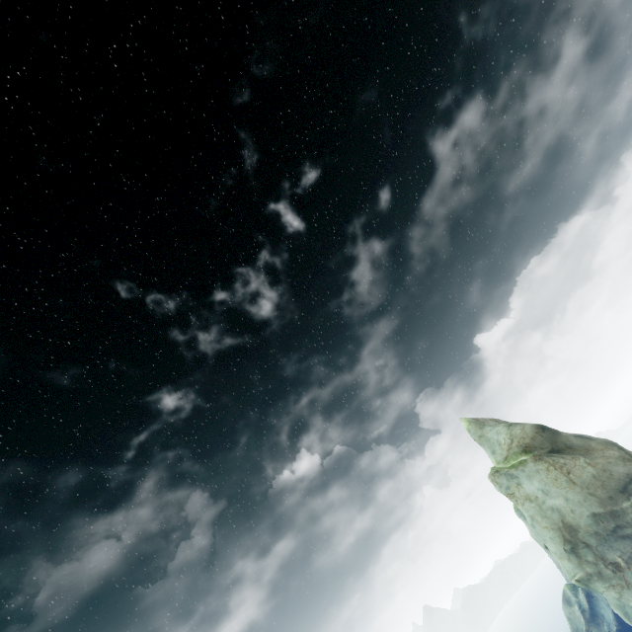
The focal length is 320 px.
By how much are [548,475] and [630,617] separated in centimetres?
1130

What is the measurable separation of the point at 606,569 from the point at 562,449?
10.1m

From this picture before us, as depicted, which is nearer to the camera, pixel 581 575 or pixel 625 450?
pixel 581 575

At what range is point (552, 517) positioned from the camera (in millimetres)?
30703

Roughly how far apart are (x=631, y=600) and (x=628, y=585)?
106 cm

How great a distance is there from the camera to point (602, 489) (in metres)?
29.4

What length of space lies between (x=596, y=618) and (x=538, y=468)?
915 inches

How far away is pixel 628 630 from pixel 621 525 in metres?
20.4

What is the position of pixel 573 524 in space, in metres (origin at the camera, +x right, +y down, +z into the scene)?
(24.13, 19.59, 29.64)

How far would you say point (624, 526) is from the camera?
2772 centimetres

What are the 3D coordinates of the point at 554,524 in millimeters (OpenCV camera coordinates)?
(22865, 20024, 30297)

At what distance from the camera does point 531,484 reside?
3309cm

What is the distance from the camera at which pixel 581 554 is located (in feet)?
94.3

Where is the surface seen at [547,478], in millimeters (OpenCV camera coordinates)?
(23656, 16595, 32281)

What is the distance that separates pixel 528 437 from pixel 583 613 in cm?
2467

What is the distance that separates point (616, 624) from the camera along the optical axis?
3584 cm

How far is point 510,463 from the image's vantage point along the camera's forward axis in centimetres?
3547

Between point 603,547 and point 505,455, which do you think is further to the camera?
point 505,455

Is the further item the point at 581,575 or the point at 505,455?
the point at 505,455

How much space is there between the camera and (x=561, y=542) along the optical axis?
29.7 metres

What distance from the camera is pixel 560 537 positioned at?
29766mm

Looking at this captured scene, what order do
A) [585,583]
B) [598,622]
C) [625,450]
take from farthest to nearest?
[598,622]
[625,450]
[585,583]

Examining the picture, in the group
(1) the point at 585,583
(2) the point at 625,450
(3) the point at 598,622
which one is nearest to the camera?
(1) the point at 585,583
